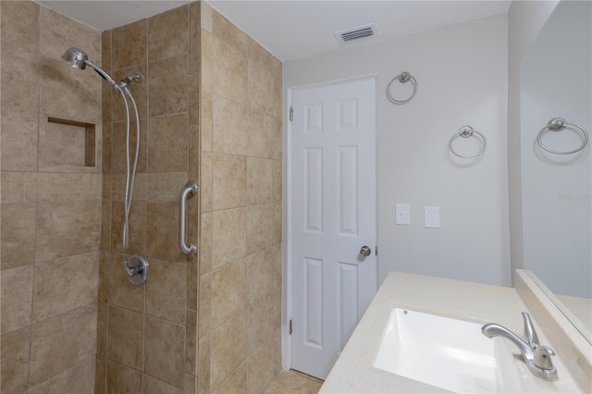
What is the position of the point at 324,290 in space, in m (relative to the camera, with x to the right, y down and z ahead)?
(0.20, 0.67, 2.02)

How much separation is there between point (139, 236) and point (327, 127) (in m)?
1.36

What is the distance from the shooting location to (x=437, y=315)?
1.13m

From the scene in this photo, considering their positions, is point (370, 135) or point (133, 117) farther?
point (370, 135)

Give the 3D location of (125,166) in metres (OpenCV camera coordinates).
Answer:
(-0.96, -0.17, 1.58)

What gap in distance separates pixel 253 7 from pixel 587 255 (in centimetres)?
170

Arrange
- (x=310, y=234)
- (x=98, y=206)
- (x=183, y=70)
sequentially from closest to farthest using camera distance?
(x=183, y=70) < (x=98, y=206) < (x=310, y=234)

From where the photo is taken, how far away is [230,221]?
5.20ft

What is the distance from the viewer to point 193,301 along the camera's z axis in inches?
54.4

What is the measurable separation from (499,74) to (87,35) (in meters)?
2.28

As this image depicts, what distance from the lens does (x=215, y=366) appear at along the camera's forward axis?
1.47m

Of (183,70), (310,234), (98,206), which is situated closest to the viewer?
(183,70)

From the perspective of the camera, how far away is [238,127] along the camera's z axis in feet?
5.37

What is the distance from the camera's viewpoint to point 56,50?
1451 millimetres

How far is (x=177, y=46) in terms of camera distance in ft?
4.67

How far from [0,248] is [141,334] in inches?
29.9

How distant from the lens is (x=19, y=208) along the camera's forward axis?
1.33 meters

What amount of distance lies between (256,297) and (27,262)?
1.19 m

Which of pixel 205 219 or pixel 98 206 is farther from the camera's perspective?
pixel 98 206

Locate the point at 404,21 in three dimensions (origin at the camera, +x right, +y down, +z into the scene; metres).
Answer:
(0.62, -1.00, 1.60)

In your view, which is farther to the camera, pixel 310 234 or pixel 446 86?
pixel 310 234

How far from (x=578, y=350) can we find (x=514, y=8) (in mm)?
1506

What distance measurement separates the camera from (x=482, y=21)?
1.55 metres
